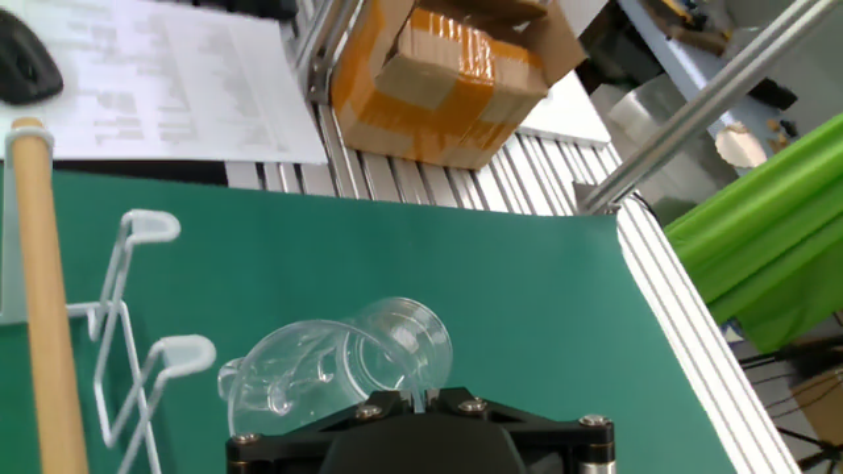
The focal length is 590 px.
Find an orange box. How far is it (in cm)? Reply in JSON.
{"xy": [452, 65], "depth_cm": 61.0}
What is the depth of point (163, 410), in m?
0.42
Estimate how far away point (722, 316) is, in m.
1.59
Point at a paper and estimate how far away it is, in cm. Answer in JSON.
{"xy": [182, 92], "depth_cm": 60.0}
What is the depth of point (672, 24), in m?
1.92
